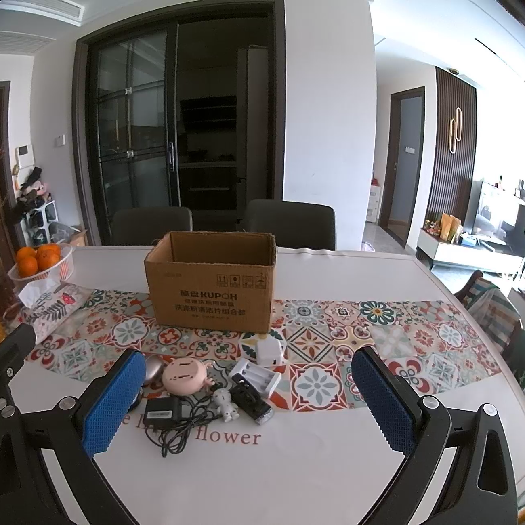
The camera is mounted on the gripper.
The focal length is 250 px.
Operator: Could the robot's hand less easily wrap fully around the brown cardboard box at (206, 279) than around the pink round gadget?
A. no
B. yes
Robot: B.
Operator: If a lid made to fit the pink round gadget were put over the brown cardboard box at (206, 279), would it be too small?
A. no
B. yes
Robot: B.
